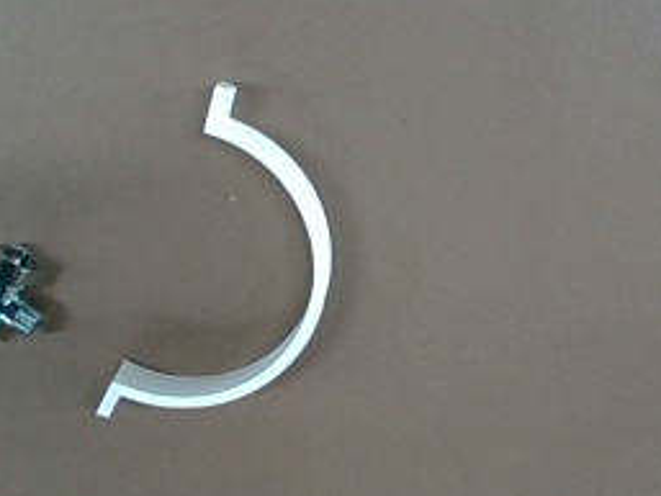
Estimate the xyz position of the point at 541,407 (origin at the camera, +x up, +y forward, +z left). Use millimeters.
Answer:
(-87, 557, -116)

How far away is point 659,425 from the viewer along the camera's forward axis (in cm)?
55.5

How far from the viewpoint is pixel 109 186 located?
54.1cm

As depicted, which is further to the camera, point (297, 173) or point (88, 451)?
point (88, 451)

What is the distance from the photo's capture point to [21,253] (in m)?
0.548

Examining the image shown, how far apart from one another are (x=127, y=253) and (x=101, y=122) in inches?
2.89

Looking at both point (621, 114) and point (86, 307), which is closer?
point (621, 114)

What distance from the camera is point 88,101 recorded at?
0.529 m

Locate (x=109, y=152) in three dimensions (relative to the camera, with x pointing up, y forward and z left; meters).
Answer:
(0.052, 0.536, 0.119)

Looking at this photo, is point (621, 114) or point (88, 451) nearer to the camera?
point (621, 114)

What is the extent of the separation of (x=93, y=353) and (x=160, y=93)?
153 mm

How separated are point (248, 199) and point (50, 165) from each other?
4.31 inches

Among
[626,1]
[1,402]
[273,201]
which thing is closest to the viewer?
[626,1]

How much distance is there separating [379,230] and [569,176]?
0.342ft

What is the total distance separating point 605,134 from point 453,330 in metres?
0.132

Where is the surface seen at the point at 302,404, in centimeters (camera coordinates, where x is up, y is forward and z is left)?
(-8.7, 56.6, 1.6)

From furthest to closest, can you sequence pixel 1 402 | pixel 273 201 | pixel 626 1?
pixel 1 402 > pixel 273 201 > pixel 626 1

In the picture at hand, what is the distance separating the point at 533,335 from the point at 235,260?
16.7 cm

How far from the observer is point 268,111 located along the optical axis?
0.524 metres

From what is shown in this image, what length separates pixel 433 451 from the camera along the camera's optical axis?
1.864 ft

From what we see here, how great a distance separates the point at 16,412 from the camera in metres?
0.580

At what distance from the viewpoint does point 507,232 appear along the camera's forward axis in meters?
0.532

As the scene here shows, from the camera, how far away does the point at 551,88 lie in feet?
1.673
